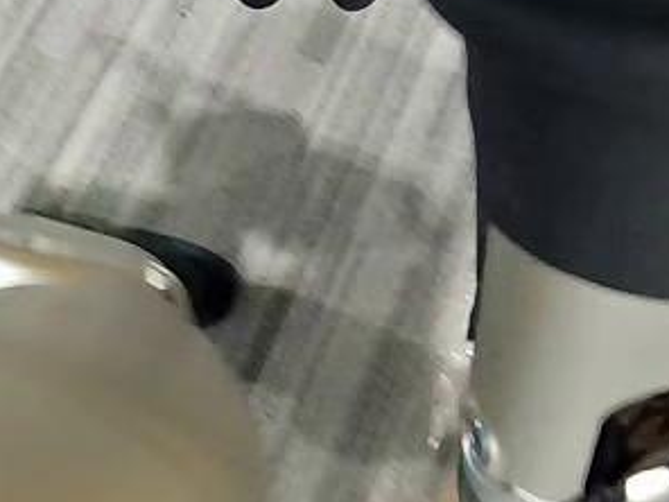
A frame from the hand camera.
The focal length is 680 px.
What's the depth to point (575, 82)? 6.8 centimetres
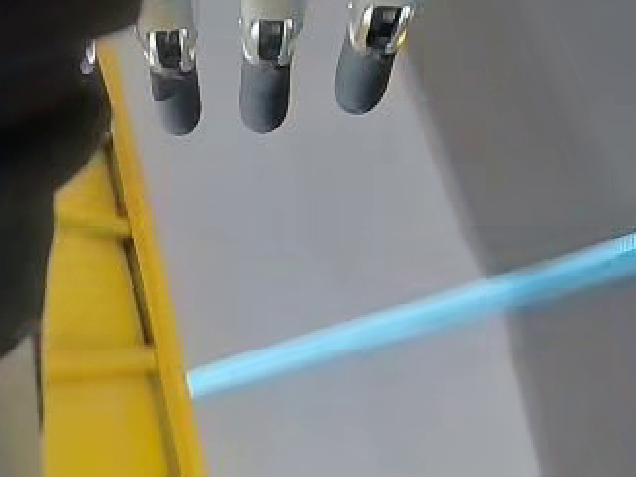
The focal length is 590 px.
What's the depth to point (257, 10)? 15.0 centimetres
